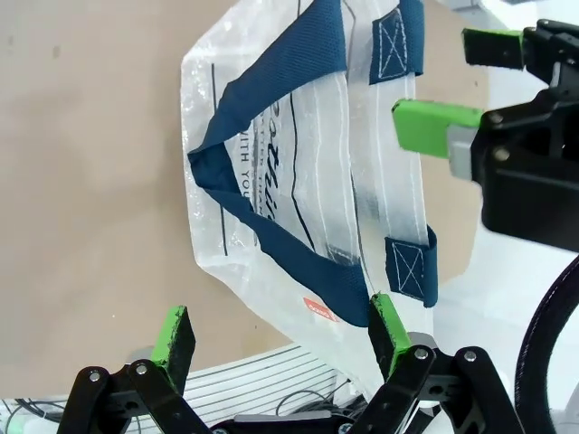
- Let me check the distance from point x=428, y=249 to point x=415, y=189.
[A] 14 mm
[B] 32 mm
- B
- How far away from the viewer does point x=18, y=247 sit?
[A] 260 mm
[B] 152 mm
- A
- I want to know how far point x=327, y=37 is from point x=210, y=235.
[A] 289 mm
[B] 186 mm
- A
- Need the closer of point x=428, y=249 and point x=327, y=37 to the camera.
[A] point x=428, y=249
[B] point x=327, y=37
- B
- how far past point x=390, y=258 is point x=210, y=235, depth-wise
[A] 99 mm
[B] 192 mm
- B
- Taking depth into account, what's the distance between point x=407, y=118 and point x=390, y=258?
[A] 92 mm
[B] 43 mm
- A
